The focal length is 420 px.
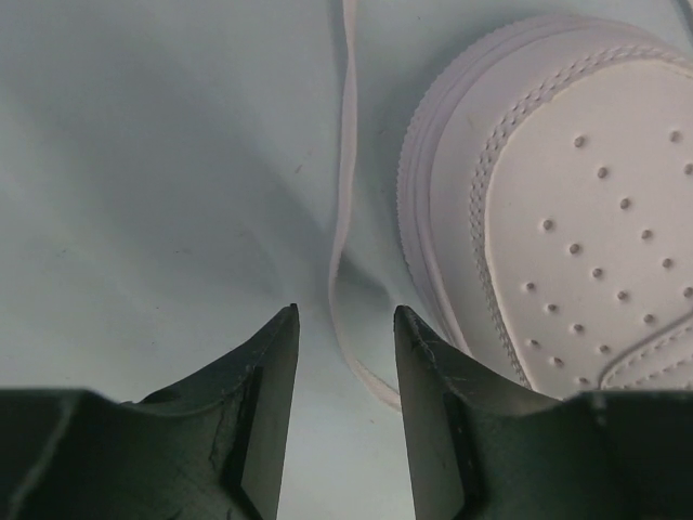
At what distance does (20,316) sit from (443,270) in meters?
0.160

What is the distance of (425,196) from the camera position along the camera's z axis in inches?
4.49

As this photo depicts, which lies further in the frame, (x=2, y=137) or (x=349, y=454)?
(x=349, y=454)

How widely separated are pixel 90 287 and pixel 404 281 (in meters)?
0.116

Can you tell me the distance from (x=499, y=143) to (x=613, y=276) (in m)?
0.039

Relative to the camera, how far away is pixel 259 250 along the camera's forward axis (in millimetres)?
150

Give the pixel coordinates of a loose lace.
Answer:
(347,164)

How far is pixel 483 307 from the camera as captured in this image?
11.3 cm

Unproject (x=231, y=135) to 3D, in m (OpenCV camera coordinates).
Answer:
(-0.038, -0.040, 0.134)

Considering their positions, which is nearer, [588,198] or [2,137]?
[588,198]

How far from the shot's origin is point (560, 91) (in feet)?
0.277

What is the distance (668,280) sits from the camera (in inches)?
3.54

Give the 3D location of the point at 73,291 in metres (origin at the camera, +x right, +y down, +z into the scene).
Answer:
(-0.104, 0.011, 0.156)

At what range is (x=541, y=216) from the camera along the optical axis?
9.3cm

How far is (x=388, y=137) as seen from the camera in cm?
13.4

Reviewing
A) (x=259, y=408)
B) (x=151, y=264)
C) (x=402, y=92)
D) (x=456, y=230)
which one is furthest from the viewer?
(x=151, y=264)

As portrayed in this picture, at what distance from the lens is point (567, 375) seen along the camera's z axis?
0.107 metres

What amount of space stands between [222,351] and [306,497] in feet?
0.301
